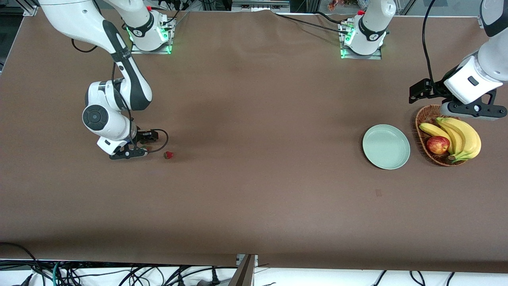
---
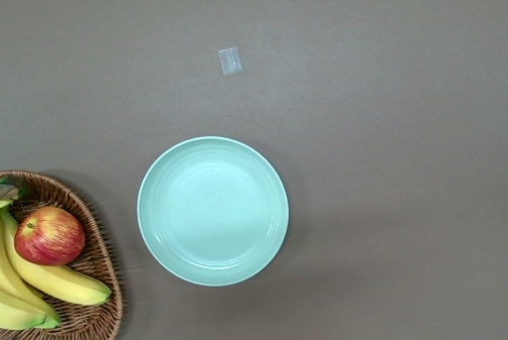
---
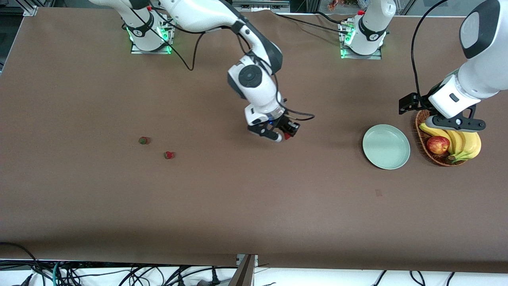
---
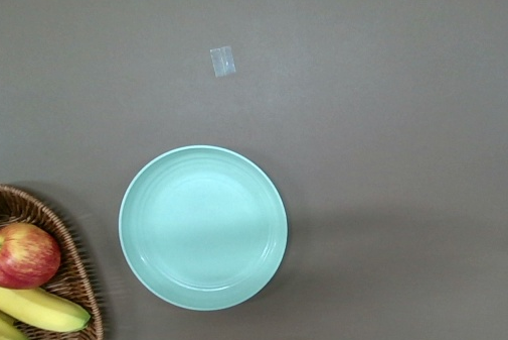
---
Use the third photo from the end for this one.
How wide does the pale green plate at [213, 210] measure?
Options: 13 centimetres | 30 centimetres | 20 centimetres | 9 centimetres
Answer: 20 centimetres
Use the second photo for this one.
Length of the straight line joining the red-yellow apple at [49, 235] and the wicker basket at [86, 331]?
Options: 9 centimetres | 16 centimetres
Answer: 16 centimetres
